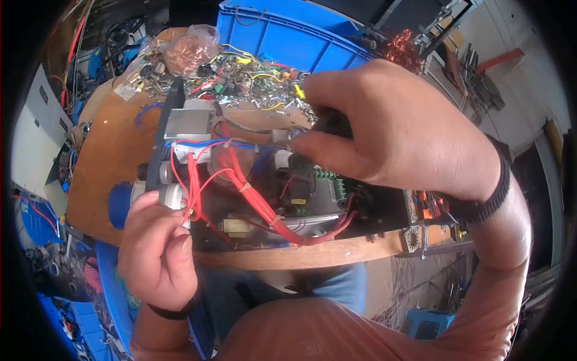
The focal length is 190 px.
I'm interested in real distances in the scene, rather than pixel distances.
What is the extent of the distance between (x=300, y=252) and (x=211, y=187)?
0.21 m

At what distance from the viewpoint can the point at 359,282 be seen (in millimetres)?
545

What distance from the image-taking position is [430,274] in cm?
138.9

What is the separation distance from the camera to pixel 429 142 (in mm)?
69

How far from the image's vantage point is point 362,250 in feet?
1.35

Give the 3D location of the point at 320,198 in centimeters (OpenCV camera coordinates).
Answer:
(3.9, 3.3, 27.2)

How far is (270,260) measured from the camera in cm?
33.4

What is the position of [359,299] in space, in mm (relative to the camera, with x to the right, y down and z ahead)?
(219, 409, 490)

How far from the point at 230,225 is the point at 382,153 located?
255 mm

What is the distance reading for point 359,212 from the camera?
1.030 feet

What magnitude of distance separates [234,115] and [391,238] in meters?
0.54

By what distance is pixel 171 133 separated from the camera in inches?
6.85

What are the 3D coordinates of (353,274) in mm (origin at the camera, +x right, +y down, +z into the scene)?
(211, 345, 566)

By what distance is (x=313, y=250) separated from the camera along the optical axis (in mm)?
369

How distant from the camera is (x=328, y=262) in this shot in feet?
1.21
